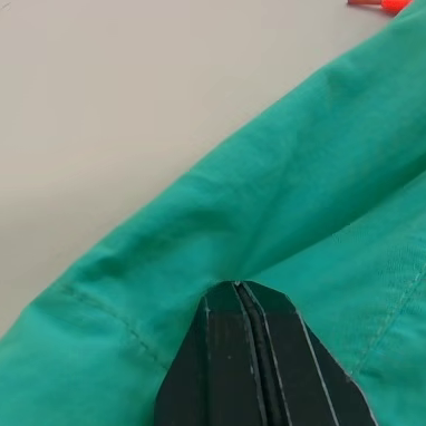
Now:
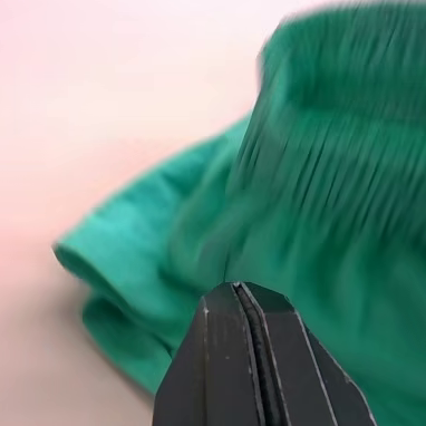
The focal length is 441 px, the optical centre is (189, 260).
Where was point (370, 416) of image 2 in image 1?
on the gripper
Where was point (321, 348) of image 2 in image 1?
on the gripper
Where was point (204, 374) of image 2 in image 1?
on the gripper
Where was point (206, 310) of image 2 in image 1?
on the gripper
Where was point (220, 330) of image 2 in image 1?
on the gripper
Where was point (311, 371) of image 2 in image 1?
on the gripper
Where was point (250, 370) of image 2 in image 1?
on the gripper
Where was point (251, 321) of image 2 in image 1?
on the gripper
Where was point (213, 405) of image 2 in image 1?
on the gripper
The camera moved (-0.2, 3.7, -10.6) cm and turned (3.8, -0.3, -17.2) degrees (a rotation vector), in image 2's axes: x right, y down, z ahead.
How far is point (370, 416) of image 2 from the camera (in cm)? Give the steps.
Same point in image 1: it moves with the camera, so can't triangulate
Depth by eye ≈ 6.1 cm
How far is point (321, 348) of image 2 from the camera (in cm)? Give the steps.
Same point in image 1: it moves with the camera, so can't triangulate
Depth by eye ≈ 6.9 cm
